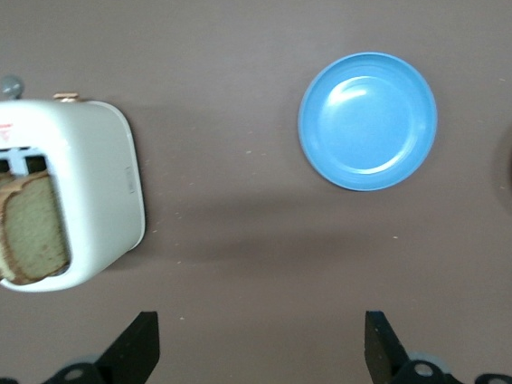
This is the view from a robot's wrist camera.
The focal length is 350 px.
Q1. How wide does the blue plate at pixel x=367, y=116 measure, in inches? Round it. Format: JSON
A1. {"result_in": 8}

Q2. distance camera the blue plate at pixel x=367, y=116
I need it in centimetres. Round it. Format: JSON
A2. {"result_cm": 52}

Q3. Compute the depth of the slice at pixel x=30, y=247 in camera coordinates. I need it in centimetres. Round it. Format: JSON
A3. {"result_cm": 36}

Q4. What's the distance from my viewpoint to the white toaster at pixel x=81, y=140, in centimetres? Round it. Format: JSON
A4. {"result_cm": 40}

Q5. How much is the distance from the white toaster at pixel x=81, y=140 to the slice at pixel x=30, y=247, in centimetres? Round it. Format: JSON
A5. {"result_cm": 13}

